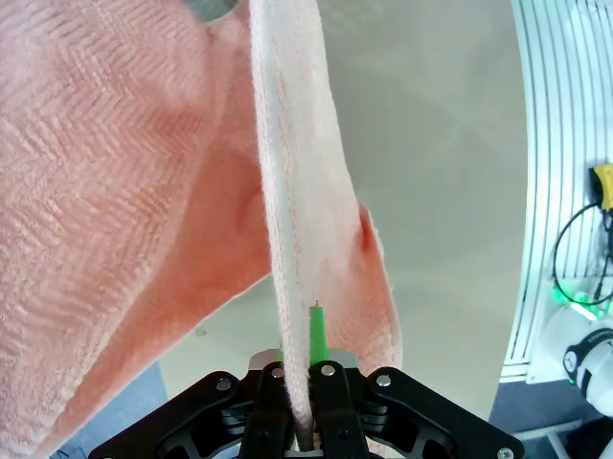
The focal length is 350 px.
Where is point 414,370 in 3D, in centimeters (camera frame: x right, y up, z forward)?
(16.8, -21.1, 49.4)

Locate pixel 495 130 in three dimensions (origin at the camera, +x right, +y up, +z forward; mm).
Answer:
(255, 141, 405)

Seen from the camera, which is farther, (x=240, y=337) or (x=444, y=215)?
(x=240, y=337)

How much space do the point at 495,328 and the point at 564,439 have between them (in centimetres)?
193.2

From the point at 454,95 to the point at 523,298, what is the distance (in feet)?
1.388

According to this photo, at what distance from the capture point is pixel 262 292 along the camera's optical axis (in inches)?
20.01

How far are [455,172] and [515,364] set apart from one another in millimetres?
473

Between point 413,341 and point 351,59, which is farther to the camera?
point 413,341

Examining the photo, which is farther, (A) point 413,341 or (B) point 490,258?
(A) point 413,341

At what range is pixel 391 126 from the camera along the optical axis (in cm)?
43.0

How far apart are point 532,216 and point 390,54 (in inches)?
15.50

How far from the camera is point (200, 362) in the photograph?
0.557m

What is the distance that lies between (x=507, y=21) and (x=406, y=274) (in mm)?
399

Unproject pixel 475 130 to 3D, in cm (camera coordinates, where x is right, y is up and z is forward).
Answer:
(22.6, 13.9, 41.1)

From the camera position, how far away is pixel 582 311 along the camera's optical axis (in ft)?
1.652

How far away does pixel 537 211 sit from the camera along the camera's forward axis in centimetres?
54.3

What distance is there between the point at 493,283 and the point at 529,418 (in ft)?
5.586

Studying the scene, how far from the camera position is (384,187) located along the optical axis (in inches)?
17.63

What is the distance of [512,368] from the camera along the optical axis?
0.612 meters

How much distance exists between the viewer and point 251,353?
53.3 centimetres

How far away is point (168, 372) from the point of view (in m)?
0.579
